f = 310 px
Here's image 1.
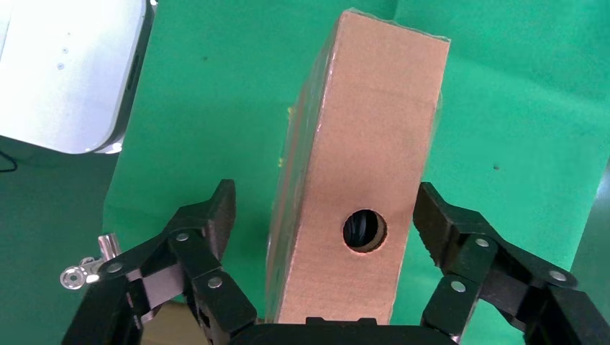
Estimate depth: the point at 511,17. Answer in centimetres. about 36.7 centimeters
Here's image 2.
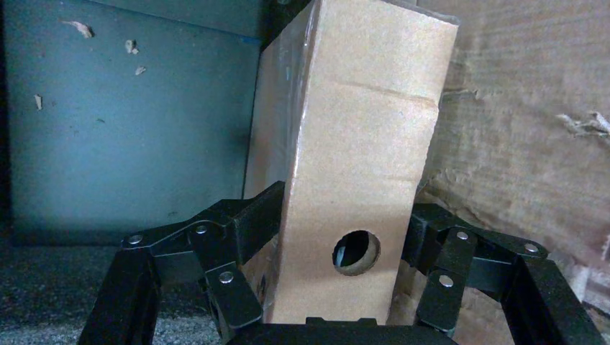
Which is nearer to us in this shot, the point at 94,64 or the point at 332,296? the point at 332,296
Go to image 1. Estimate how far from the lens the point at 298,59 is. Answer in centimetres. about 35.5 centimeters
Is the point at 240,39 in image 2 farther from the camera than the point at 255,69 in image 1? no
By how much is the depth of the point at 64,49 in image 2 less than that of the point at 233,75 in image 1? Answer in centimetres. 13.7 centimeters
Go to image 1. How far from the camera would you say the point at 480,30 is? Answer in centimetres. about 36.5 centimeters
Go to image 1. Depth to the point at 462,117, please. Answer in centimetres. about 36.9 centimeters
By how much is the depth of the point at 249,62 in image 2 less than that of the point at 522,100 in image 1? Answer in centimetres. 11.6 centimeters
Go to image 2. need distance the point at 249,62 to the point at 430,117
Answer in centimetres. about 18.0 centimeters
